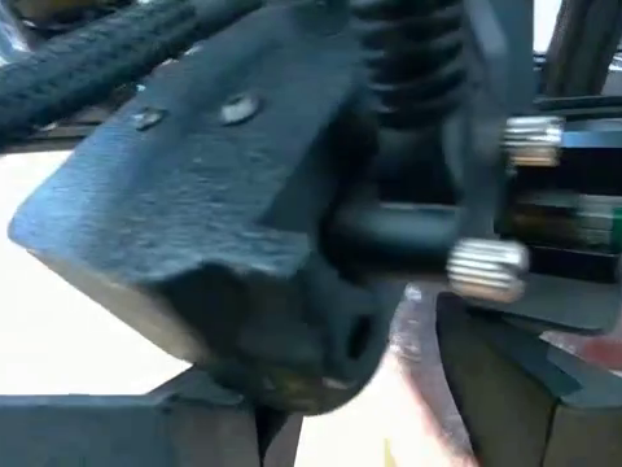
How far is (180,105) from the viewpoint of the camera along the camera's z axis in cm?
6.8

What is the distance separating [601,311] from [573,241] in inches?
0.60

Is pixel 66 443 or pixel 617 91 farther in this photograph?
pixel 617 91

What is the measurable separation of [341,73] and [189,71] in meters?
0.03

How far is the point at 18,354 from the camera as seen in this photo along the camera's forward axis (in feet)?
0.76

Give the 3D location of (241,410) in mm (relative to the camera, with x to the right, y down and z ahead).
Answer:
(-8, 21, 51)

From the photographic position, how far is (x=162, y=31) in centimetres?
6.9

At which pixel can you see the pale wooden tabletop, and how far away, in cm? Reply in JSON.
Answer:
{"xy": [1, 311], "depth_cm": 25.5}

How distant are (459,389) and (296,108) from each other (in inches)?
2.66

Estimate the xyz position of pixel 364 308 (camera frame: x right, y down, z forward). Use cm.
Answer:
(0.8, 1.1, 6.3)

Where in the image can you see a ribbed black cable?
(410,78)

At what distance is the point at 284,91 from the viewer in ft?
0.21

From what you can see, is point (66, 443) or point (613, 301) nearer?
point (66, 443)

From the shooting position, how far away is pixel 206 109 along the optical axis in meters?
0.07

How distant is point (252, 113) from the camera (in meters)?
0.06

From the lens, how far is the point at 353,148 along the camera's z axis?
61mm

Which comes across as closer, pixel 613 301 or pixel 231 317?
pixel 231 317

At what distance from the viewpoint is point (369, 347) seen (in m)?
0.06

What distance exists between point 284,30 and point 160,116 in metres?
0.03
